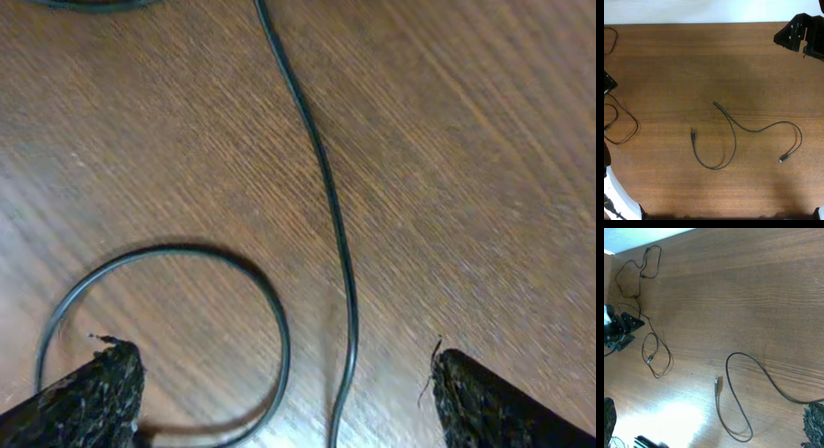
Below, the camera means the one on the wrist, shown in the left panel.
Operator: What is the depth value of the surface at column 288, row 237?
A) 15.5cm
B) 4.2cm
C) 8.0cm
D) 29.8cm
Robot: A) 15.5cm
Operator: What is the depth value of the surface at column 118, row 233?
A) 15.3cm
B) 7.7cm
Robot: A) 15.3cm
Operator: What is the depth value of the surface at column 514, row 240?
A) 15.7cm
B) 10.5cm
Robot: A) 15.7cm
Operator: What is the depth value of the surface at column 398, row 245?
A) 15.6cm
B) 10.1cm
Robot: A) 15.6cm
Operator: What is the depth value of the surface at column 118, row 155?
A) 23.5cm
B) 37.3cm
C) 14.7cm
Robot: C) 14.7cm
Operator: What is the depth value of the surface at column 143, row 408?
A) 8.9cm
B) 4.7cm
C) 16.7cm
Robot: C) 16.7cm
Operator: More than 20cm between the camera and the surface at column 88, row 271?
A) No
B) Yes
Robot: A) No
